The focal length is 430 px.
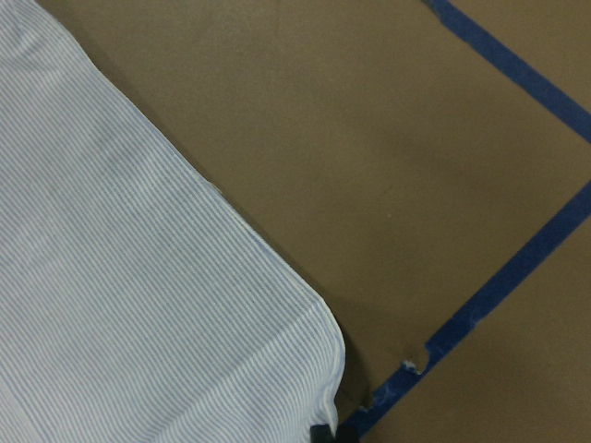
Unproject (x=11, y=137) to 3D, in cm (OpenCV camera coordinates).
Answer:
(-16.0, -4.6, 23.9)

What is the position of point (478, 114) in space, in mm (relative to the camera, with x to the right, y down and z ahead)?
(84, -49, 197)

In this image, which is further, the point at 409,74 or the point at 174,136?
the point at 174,136

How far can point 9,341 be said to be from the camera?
0.23 meters

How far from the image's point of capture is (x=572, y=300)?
0.601ft

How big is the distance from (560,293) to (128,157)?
0.718ft

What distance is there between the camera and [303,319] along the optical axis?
20.3cm

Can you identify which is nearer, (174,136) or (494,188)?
(494,188)

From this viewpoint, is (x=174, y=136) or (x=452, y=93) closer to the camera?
(x=452, y=93)

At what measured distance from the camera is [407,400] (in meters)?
0.19

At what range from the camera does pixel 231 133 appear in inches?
8.67

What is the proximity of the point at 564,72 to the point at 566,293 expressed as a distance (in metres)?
0.10

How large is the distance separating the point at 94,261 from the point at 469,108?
204 millimetres

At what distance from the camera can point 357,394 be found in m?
0.20

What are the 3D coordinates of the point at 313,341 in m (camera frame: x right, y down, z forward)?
(0.008, 0.057, 0.201)

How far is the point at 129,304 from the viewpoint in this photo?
0.22 meters

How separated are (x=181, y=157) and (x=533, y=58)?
176mm

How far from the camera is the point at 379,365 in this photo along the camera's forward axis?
19.7cm

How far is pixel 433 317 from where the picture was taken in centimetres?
19.4

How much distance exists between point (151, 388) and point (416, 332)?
0.13 metres

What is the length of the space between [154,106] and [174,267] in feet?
0.29
